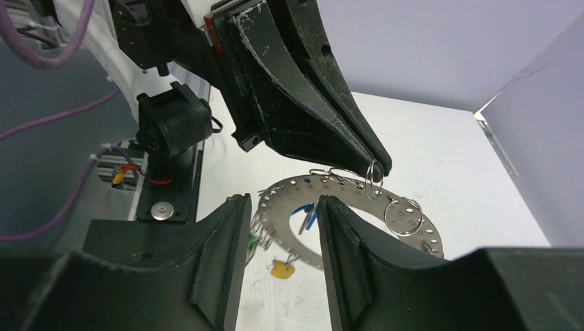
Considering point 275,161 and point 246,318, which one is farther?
point 275,161

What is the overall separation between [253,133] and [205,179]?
0.961 ft

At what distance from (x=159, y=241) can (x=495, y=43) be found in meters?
0.79

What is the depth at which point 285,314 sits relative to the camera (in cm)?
39.5

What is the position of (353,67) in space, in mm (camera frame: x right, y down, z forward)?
(149, -227, 699)

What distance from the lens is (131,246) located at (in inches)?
15.29

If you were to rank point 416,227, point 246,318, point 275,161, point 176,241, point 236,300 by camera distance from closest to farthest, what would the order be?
point 176,241 → point 236,300 → point 416,227 → point 246,318 → point 275,161

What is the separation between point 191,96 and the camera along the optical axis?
38.6 centimetres

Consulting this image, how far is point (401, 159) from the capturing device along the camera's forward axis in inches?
25.13

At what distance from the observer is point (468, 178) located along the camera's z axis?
66.4cm

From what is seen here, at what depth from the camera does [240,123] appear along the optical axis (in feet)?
0.69

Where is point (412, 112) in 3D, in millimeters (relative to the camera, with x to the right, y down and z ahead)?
(308, -133, 751)

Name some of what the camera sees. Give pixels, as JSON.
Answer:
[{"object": "keyring", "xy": [369, 188]}]

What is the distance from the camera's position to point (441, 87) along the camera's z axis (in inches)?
30.24

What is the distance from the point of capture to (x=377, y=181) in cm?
17.8

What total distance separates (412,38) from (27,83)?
73.4 centimetres

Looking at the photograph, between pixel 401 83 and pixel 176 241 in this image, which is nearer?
pixel 176 241

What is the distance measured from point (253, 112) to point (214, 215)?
11.0 cm
